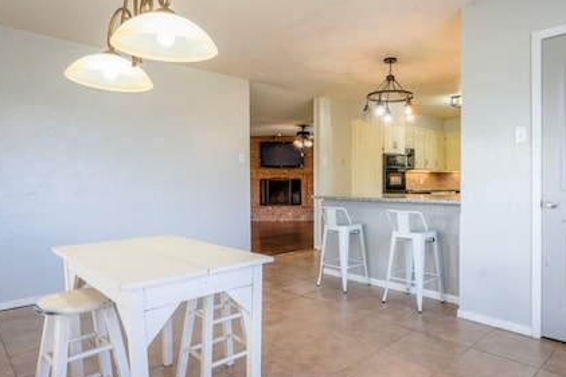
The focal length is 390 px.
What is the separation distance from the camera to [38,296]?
12.8ft

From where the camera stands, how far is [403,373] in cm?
216

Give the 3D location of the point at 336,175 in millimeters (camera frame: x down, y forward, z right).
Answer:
(-215, 6506, 940)

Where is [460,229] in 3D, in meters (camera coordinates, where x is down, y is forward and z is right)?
(0.33, 2.98, 1.44)

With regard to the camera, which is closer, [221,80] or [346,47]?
[346,47]

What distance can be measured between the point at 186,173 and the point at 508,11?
3654mm

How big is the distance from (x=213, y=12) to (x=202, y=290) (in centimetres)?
242

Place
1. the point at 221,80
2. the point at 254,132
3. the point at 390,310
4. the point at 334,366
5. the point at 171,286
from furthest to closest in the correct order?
the point at 254,132
the point at 221,80
the point at 390,310
the point at 334,366
the point at 171,286

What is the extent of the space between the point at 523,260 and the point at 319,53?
2798 millimetres

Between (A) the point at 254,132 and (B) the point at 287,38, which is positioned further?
(A) the point at 254,132

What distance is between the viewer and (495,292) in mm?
2710

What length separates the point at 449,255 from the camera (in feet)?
11.1

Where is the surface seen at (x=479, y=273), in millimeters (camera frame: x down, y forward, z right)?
(658, 2809, 1514)

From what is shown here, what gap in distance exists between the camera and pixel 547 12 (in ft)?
7.81

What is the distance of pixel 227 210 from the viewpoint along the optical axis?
512cm

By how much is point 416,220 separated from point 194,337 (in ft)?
7.09

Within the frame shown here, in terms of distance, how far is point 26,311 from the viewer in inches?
145

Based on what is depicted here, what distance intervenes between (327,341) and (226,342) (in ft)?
2.36

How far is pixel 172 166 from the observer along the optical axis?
466cm

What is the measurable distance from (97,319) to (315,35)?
2.86 metres

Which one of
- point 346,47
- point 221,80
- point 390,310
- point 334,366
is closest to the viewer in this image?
point 334,366

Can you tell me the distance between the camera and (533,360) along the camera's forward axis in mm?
2190

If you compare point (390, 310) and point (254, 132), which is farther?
point (254, 132)
